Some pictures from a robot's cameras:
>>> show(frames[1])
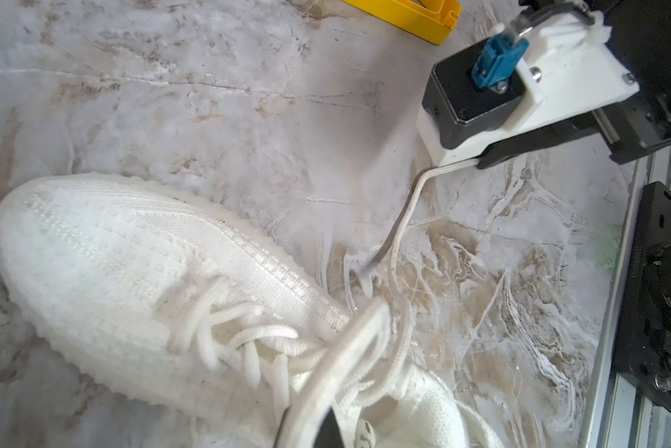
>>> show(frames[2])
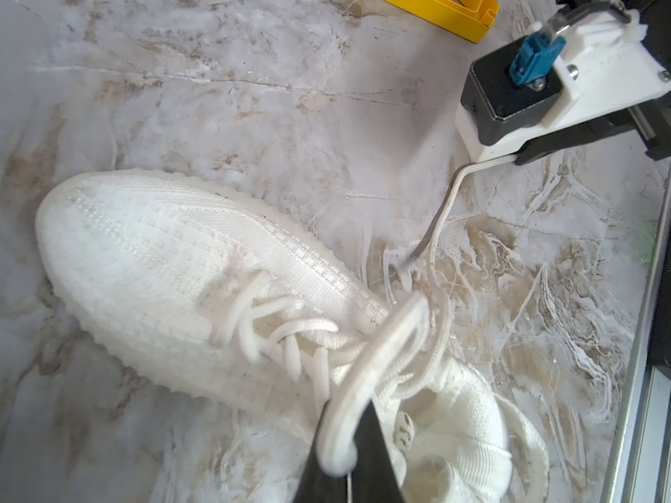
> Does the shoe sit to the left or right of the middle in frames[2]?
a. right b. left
b
